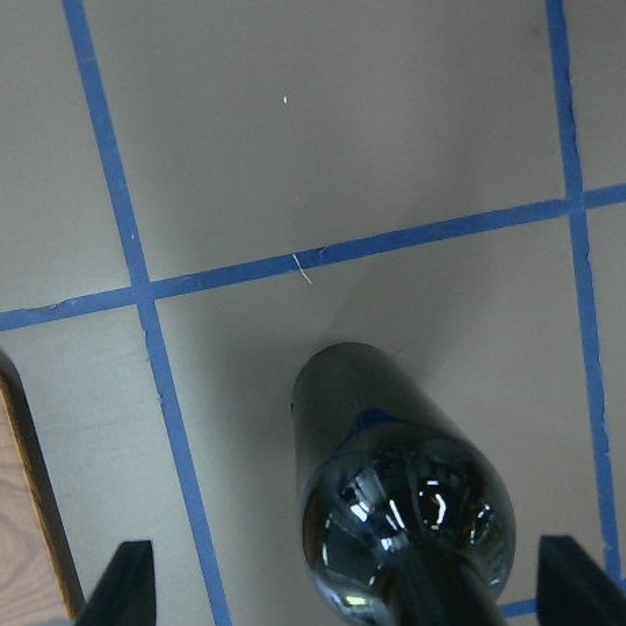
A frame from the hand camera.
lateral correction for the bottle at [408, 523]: right
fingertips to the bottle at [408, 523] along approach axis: 1.5 cm
